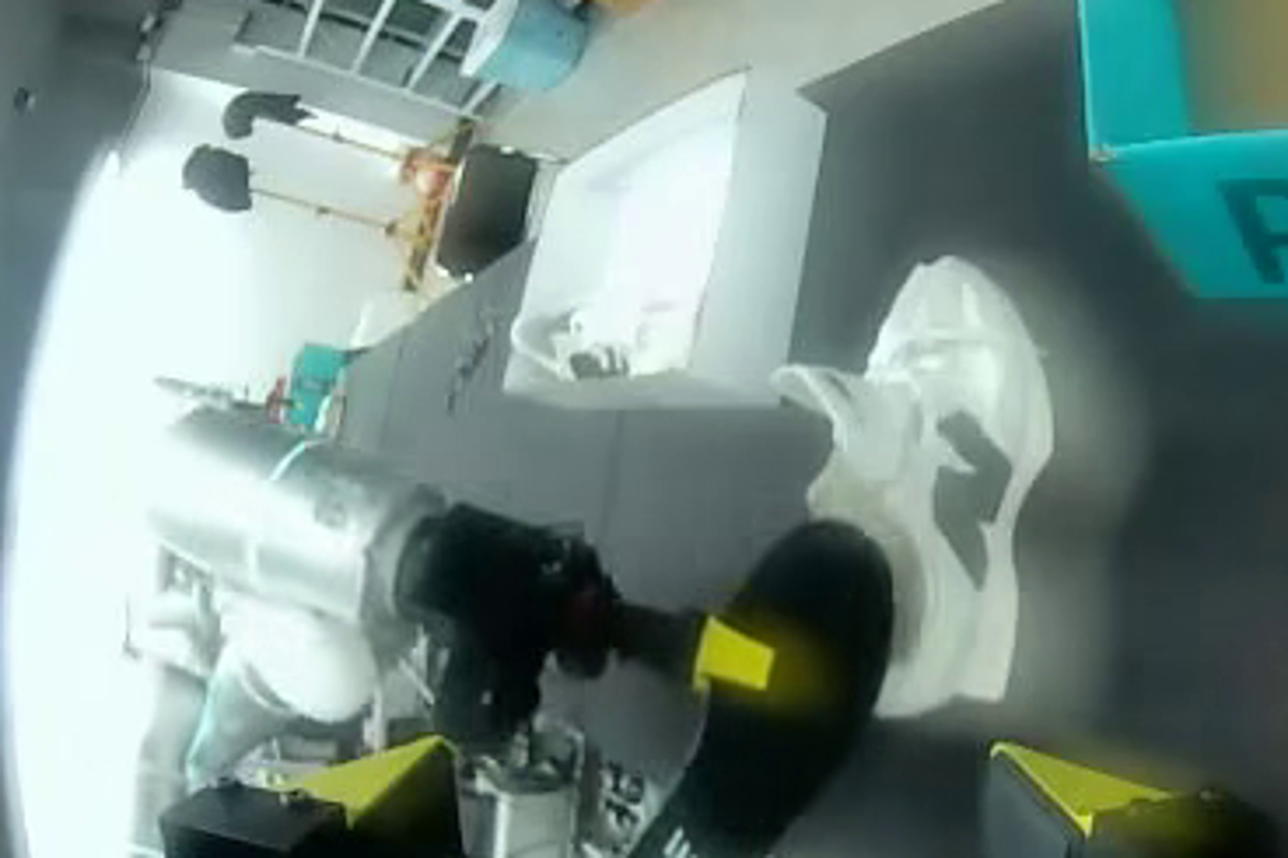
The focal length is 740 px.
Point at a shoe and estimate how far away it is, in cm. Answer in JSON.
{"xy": [943, 429], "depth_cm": 40.5}
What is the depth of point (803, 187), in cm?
61.7
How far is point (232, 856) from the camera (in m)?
0.06
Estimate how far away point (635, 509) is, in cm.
76.8
